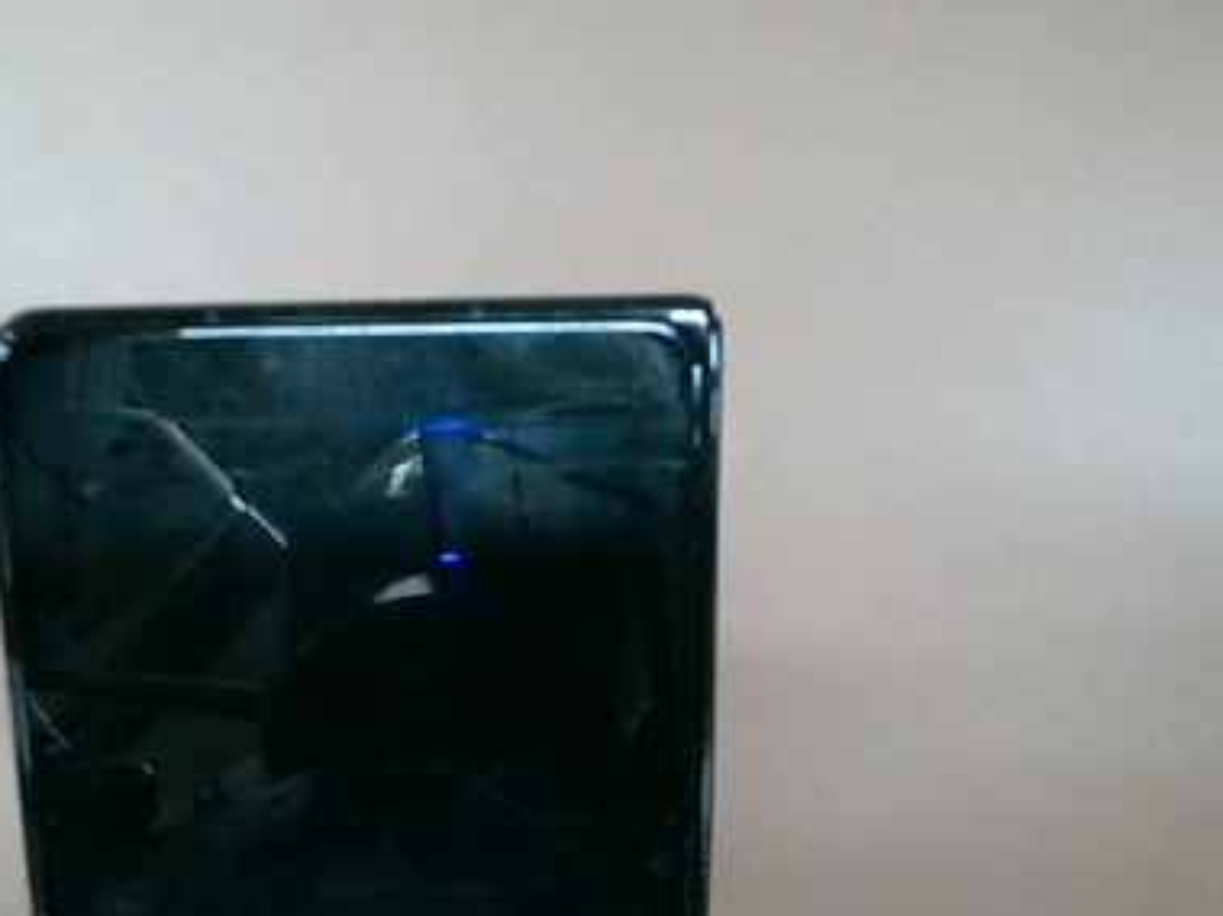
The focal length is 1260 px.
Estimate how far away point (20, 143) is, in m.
0.288
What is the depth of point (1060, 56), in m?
0.328
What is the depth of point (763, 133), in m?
0.318
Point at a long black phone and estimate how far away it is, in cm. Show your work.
Position in the image: (363, 846)
Edge pixels: (27, 845), (708, 845)
Apparent size = 708 - 27 = 681 px
Actual size ≈ 6.9 cm
Depth = focal length · actual size / apparent size = 1260 · 6.9 / 681 = 12.8 cm
